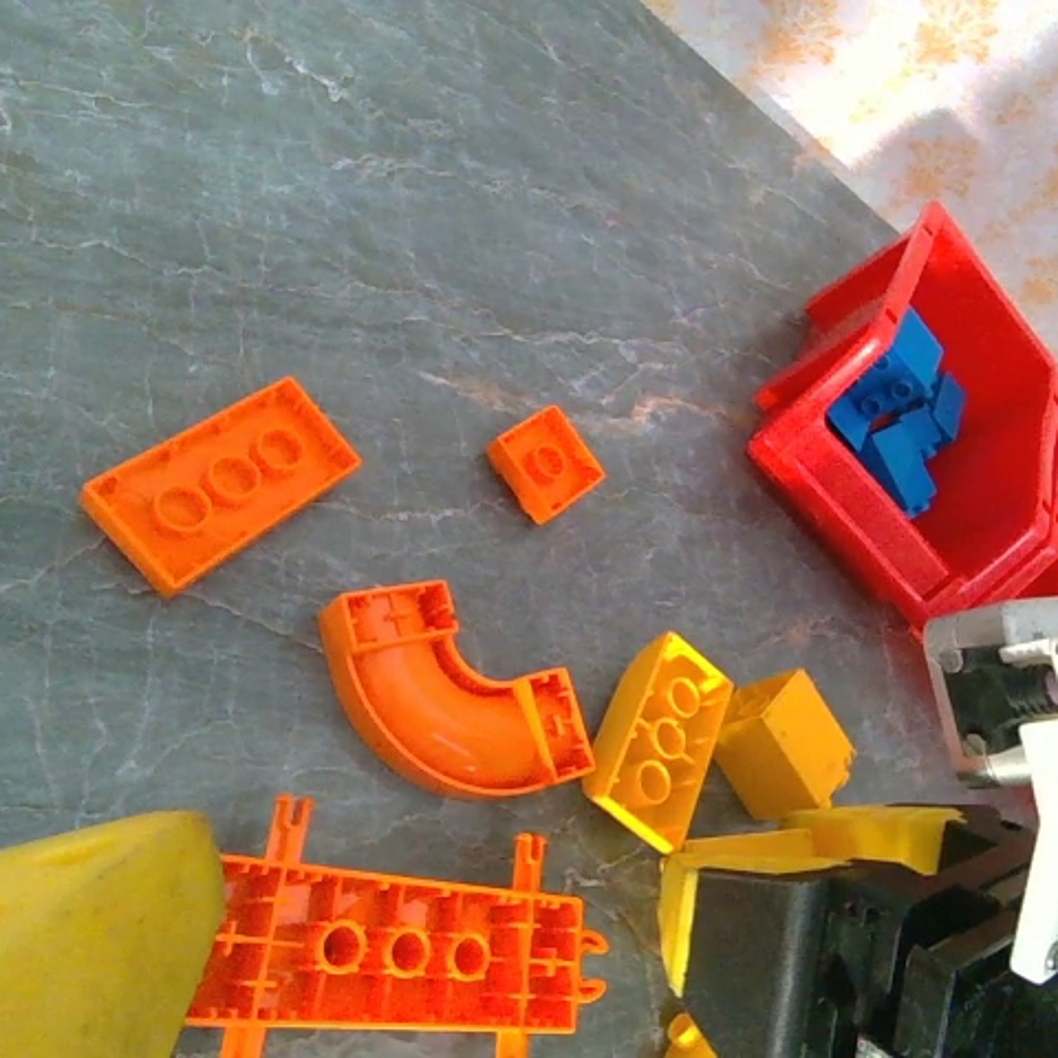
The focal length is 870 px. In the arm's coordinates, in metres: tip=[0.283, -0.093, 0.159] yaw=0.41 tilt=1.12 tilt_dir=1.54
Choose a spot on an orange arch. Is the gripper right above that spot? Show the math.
Orange arch: at (463, 732)
Going straight down, the gripper lands at: (247, 922)
Error right in the image ≈ 0.052 m
Error up in the image ≈ 0.052 m
Image right, in the arm's axes = (cos(yaw), sin(yaw)) = (cos(0.41), sin(0.41)) = (0.917, 0.399)
Image up, in the arm's axes = (-sin(yaw), cos(yaw)) = (-0.399, 0.917)
Move = error right * image right + error up * image up = 0.052 * (0.917, 0.399) + 0.052 * (-0.399, 0.917) = (0.027, 0.068) m
Goal = tip + move = (0.283, -0.093) + (0.027, 0.068) = (0.310, -0.025) m
Length of the move = sqrt(0.027^2 + 0.068^2) = 0.073 m
Lined up (within 0.02 m)? 0.073 >= 0.02, so no
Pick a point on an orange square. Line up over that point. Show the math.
Orange square: at (541, 457)
Going straight down, the gripper lands at: (247, 922)
Error right in the image ≈ 0.073 m
Error up in the image ≈ 0.151 m
Image right, in the arm's axes = (cos(yaw), sin(yaw)) = (cos(0.41), sin(0.41)) = (0.917, 0.399)
Image up, in the arm's axes = (-sin(yaw), cos(yaw)) = (-0.399, 0.917)
Move = error right * image right + error up * image up = 0.073 * (0.917, 0.399) + 0.151 * (-0.399, 0.917) = (0.007, 0.168) m
Goal = tip + move = (0.283, -0.093) + (0.007, 0.168) = (0.290, 0.075) m
Length of the move = sqrt(0.007^2 + 0.168^2) = 0.168 m
Lined up before moving (within 0.02 m)? 0.168 >= 0.02, so no
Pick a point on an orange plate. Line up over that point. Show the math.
Orange plate: at (208, 490)
Going straight down, the gripper lands at: (247, 922)
Error right in the image ≈ -0.026 m
Error up in the image ≈ 0.100 m
Image right, in the arm's axes = (cos(yaw), sin(yaw)) = (cos(0.41), sin(0.41)) = (0.917, 0.399)
Image up, in the arm's axes = (-sin(yaw), cos(yaw)) = (-0.399, 0.917)
Move = error right * image right + error up * image up = -0.026 * (0.917, 0.399) + 0.100 * (-0.399, 0.917) = (-0.064, 0.081) m
Goal = tip + move = (0.283, -0.093) + (-0.064, 0.081) = (0.219, -0.012) m
Length of the move = sqrt((-0.064)^2 + 0.081^2) = 0.103 m
Lined up before moving (within 0.02 m)? 0.103 >= 0.02, so no
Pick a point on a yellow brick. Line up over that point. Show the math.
Yellow brick: at (785, 754)
Going straight down, the gripper lands at: (247, 922)
Error right in the image ≈ 0.160 m
Error up in the image ≈ 0.057 m
Image right, in the arm's axes = (cos(yaw), sin(yaw)) = (cos(0.41), sin(0.41)) = (0.917, 0.399)
Image up, in the arm's axes = (-sin(yaw), cos(yaw)) = (-0.399, 0.917)
Move = error right * image right + error up * image up = 0.160 * (0.917, 0.399) + 0.057 * (-0.399, 0.917) = (0.124, 0.116) m
Goal = tip + move = (0.283, -0.093) + (0.124, 0.116) = (0.407, 0.023) m
Length of the move = sqrt(0.124^2 + 0.116^2) = 0.170 m
Lined up before moving (within 0.02 m)? 0.170 >= 0.02, so no
